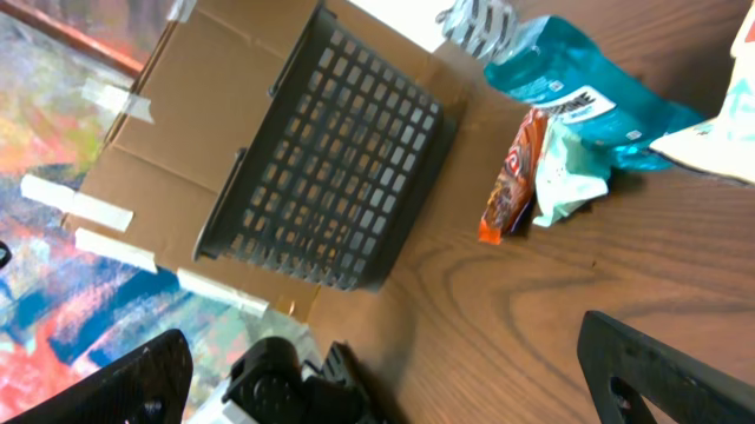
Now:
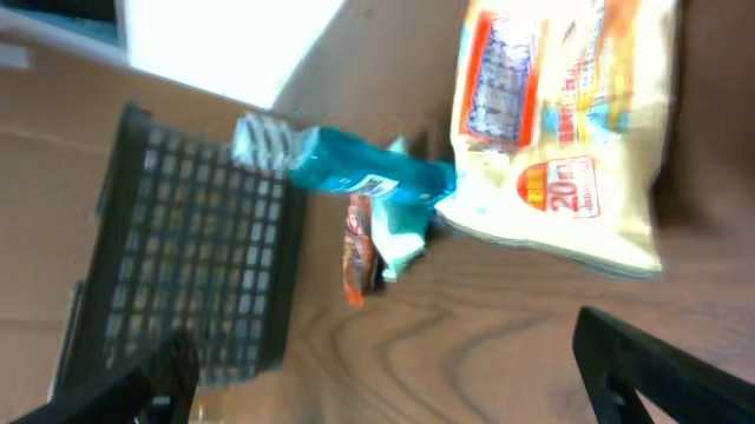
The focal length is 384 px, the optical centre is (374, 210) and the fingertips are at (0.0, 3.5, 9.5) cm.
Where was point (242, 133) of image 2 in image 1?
[465, 3]
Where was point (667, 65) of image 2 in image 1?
out of view
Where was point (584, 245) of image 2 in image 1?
out of view
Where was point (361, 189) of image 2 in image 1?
[563, 105]
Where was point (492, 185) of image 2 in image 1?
out of view
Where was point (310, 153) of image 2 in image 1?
[531, 43]
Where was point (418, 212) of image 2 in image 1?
[601, 160]
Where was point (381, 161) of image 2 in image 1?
[605, 77]
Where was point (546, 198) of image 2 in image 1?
out of view
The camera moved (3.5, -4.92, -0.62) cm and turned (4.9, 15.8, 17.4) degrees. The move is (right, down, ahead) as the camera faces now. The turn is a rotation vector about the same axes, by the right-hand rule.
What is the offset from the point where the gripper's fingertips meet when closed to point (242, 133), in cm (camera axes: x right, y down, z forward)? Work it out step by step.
Match in image 1: (465, 3)
Lens distortion: small
Without the rotation = (465, 3) rotated by (-4.9, -15.8, -17.4) degrees = (300, 43)
Shift in y = 43 − 133 = -90 px
Pixels from centre = 43 − 210 = -167 px
Depth = (focal length × move down − pixels from centre × move ahead) / shift = (384 × (-4.92) − (-167) × (-0.62)) / (-90) = (-1889.28 − 103.54) / (-90) = -1992.82 / (-90) = 22.1 cm
Right of the camera = (x − centre x) × depth / focal length = (242 − 374) × 22.1 / 384 = -7.6 cm
Down from the camera = (y − centre y) × depth / focal length = (133 − 210) × 22.1 / 384 = -4.4 cm
Offset = (right, down, depth) − fingertips = (-7.6, -4.4, 22.1) − (0.0, 3.5, 9.5) = (-7.6, -7.9, 12.6) cm
Is that point where the fingertips would close? no
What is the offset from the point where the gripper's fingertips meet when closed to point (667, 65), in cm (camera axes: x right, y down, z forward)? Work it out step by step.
Match in image 1: out of view, so can't triangulate
Depth ≈ 17.1 cm
Right of the camera ≈ 13.2 cm
Down from the camera ≈ -6.6 cm
Offset = (right, down, depth) − fingertips = (13.2, -6.6, 17.1) − (0.0, 3.5, 9.5) = (13.2, -10.1, 7.6) cm
Is that point where the fingertips would close? no
